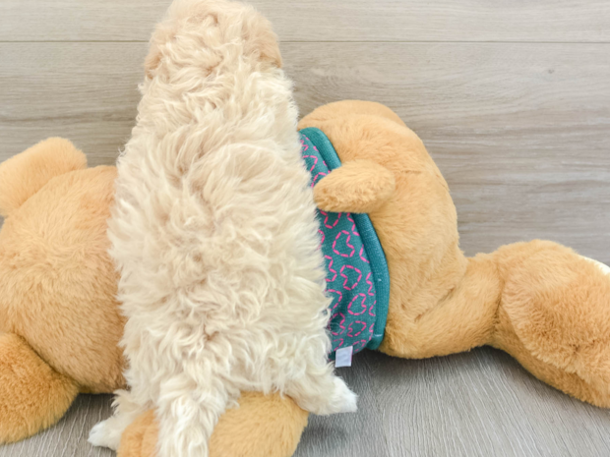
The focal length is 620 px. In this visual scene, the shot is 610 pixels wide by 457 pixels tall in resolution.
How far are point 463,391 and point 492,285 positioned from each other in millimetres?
125

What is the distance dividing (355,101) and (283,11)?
0.15 m

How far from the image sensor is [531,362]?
2.40 ft

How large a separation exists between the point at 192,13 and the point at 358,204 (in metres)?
0.25

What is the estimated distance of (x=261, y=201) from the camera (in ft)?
1.78

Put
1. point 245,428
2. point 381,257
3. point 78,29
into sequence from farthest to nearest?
point 78,29 > point 381,257 > point 245,428

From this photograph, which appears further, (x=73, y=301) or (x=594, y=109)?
(x=594, y=109)

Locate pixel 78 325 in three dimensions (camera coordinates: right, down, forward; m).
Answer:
(-0.22, 0.10, 0.59)

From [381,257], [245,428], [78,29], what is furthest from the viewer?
[78,29]

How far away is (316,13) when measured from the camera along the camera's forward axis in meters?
0.78

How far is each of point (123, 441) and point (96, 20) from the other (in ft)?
1.70

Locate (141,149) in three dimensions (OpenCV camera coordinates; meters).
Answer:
(-0.15, -0.07, 0.56)

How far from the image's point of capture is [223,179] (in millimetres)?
532

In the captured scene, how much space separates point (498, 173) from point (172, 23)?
51 centimetres

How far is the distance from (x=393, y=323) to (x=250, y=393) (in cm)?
20

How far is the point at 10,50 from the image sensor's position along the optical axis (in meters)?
0.77

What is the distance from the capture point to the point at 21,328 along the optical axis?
600 mm

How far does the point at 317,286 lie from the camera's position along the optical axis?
1.87 ft

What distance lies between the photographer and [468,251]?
94 cm

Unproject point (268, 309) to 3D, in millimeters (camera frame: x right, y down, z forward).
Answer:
(-33, 70, 539)

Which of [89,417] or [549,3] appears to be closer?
[89,417]

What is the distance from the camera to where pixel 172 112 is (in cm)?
56
